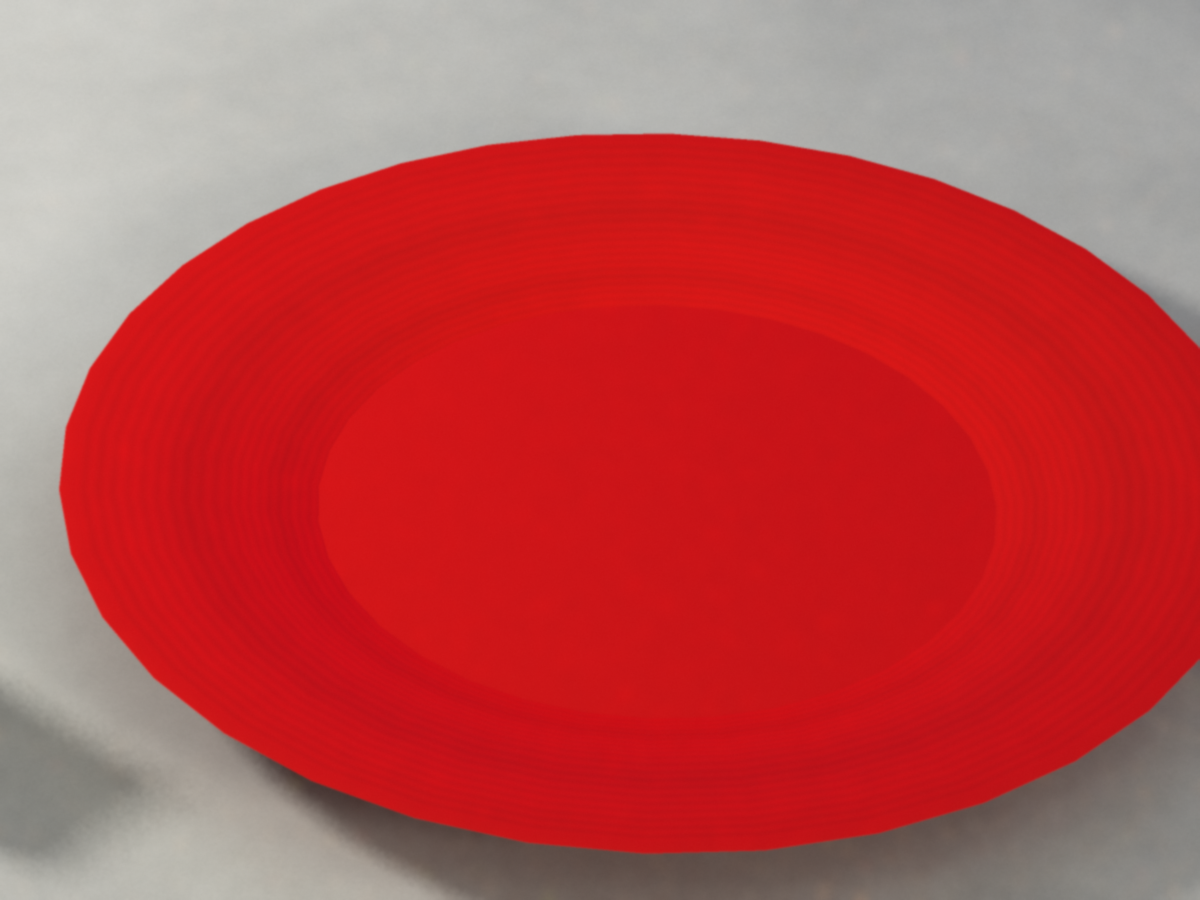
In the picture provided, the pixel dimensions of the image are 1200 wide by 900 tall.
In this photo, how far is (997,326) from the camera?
30.63 inches

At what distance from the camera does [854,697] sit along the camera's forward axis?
686 mm

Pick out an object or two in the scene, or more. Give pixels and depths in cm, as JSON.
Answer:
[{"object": "plate", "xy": [648, 493], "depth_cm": 74.0}]

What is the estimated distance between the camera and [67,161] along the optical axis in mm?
847

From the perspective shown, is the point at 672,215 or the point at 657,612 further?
the point at 672,215

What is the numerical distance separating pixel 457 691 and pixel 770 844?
7.9 cm

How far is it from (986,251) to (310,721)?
213mm

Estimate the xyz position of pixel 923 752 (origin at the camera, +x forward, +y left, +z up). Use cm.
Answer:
(66.3, -6.0, -5.6)

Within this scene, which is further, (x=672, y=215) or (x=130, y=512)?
(x=672, y=215)

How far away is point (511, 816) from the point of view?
0.642 meters

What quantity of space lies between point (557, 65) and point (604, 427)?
15.7 cm

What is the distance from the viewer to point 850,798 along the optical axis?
649 millimetres

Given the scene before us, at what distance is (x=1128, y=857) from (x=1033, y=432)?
121 millimetres

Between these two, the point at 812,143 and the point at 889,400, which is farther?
the point at 812,143

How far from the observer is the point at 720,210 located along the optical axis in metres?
0.811

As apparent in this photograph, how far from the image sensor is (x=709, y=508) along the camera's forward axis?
73.6 centimetres

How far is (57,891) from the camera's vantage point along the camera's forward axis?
64.8cm

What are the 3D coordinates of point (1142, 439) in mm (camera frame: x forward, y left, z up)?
(742, -112, 2)
